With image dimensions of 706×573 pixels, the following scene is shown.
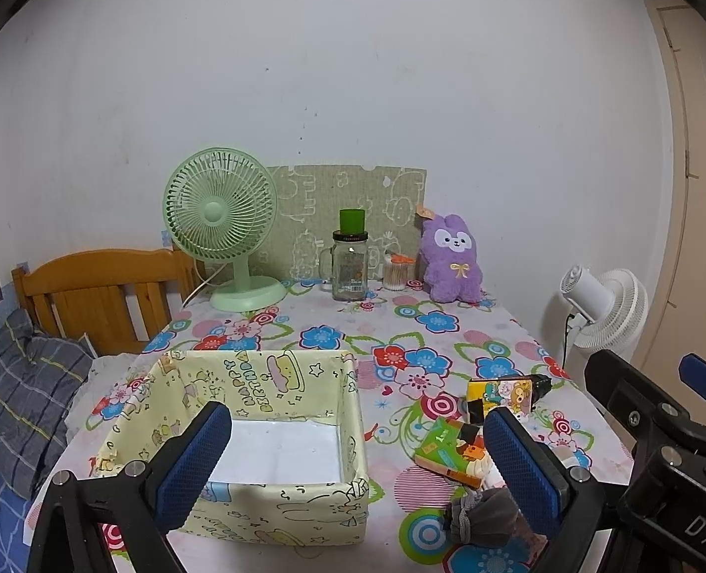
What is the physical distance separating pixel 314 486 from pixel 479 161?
77.0 cm

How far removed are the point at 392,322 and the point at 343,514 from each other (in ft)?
1.371

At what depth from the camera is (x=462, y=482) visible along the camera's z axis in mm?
230

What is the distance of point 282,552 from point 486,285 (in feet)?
2.602

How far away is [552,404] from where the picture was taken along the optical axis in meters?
0.327

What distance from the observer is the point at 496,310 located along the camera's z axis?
0.609 metres

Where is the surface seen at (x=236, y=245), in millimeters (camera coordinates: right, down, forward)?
(-210, -78, 524)

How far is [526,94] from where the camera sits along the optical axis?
60.8cm

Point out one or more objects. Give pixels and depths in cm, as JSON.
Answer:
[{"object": "yellow box", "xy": [273, 447], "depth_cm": 27.1}]

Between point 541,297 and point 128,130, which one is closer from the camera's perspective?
point 128,130

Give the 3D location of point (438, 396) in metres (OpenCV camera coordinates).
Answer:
(0.109, 0.139, 0.361)

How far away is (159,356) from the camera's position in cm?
43.0

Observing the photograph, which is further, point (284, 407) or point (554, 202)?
point (554, 202)

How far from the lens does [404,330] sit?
1.717ft

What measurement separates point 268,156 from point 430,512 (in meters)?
0.732

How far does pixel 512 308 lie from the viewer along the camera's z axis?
82.9cm

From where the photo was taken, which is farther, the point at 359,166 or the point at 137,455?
the point at 359,166

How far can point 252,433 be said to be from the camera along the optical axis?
0.285 meters
